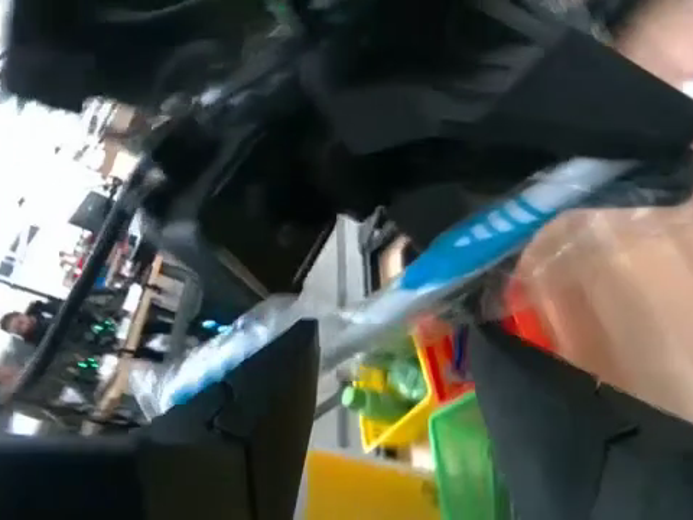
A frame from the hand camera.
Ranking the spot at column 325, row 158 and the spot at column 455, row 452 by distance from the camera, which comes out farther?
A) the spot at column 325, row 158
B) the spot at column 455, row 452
B) the spot at column 455, row 452

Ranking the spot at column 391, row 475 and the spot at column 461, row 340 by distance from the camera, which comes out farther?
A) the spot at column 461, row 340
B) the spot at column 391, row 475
A) the spot at column 461, row 340

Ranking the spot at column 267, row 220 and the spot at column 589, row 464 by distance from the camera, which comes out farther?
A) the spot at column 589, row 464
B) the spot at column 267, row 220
B) the spot at column 267, row 220

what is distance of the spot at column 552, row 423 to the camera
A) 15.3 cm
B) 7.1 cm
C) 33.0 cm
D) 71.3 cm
B) 7.1 cm

